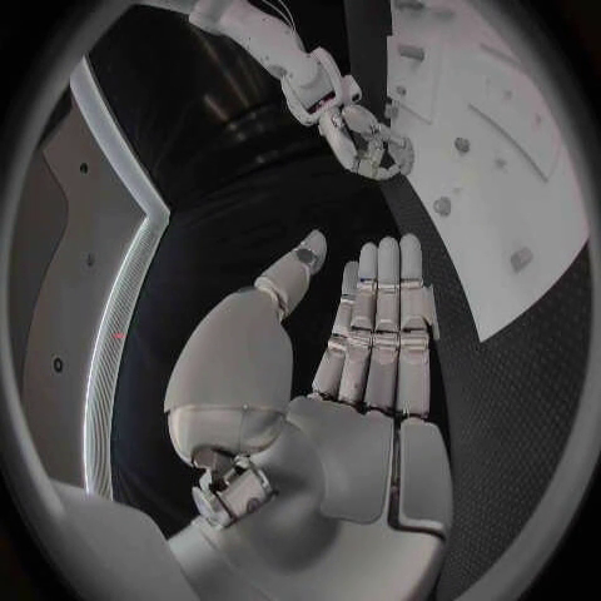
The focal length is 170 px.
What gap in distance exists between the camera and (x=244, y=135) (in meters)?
0.998

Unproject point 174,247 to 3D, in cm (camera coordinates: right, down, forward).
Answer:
(-110.1, -36.1, 119.5)

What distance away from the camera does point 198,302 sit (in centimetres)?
86.5

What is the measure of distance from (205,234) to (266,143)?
707 mm

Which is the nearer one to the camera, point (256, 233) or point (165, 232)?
point (256, 233)

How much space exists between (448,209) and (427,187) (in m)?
0.079

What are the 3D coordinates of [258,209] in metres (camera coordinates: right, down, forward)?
(-0.303, -0.483, 1.068)

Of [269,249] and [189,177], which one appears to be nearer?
[269,249]

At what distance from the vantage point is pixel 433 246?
0.854ft

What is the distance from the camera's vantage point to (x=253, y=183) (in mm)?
1244

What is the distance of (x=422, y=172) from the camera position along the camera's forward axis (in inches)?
9.30

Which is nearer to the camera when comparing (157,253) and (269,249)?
(269,249)

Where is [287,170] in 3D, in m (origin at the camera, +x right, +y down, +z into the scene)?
(-0.128, -0.796, 1.184)

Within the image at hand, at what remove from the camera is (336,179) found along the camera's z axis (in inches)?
39.41

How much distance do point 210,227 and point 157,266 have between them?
0.625m

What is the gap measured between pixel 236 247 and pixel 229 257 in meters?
0.063

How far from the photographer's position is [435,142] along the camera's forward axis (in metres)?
0.174

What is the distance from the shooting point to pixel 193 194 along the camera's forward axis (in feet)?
4.407

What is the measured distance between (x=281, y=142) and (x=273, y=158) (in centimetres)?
13.1

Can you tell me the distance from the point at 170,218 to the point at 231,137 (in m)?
1.049

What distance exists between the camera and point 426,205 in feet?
0.829
